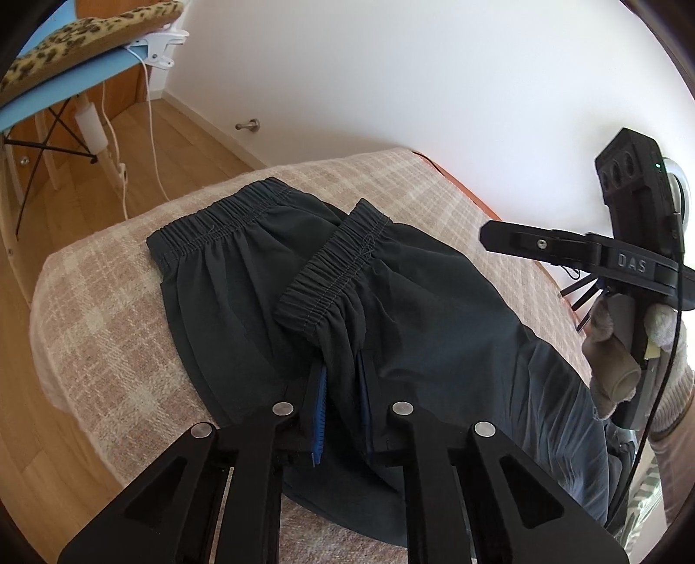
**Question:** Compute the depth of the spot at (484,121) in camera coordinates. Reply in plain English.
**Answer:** From the lens, the spot at (484,121) is about 41.9 cm away.

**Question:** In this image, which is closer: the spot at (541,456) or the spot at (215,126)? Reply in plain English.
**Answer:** In the comparison between the spot at (541,456) and the spot at (215,126), the closer to the camera is the spot at (541,456).

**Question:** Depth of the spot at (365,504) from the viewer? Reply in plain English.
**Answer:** The camera sees the spot at (365,504) at a depth of 8.7 cm.

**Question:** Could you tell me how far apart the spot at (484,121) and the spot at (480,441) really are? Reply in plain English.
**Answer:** From the spot at (484,121) to the spot at (480,441) it is 59.1 cm.

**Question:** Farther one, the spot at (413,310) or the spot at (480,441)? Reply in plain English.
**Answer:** Comparing the spot at (480,441) and the spot at (413,310), the more distant object is the spot at (413,310).

